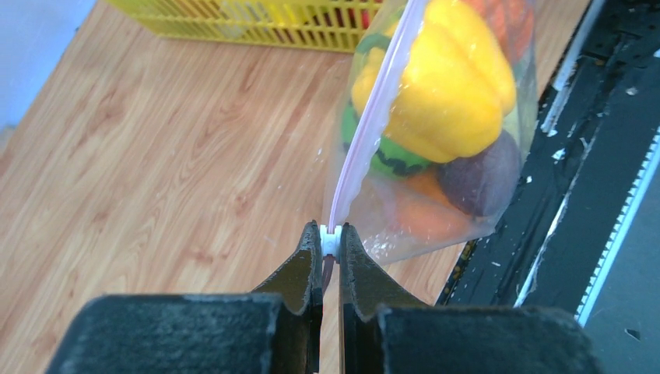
From the lens, pixel <272, 175> is about 45 cm away.
From pixel <198, 227> to pixel <30, 236> it is 29 cm.
The distance of pixel <1, 205> from pixel <627, 287> is about 86 cm.
The depth offset of pixel <256, 92> relative to pixel <627, 287> is 13 cm.
Pixel <1, 205> lies at roughly 53 cm from the camera.
Pixel <130, 79> sits 53 cm from the camera.
